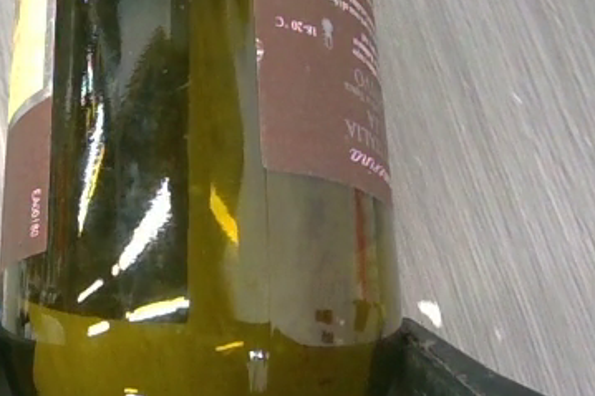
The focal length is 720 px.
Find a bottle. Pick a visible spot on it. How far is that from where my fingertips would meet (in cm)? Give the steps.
Where the fingertips would meet: pixel (197, 331), depth ≈ 14.9 cm
Bottle: pixel (203, 309), depth ≈ 10.3 cm
Forward = object depth − fingertip depth = 10.3 − 14.9 = -4.6 cm
Right of the fingertips ≈ 0.2 cm
Down from the fingertips ≈ -0.9 cm
Distance = √(forward² + right² + down²) = √((-4.6)² + 0.2² + (-0.9)²) = 4.7 cm
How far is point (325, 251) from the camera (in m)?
0.111
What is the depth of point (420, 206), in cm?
29.7
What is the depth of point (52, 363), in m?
0.109
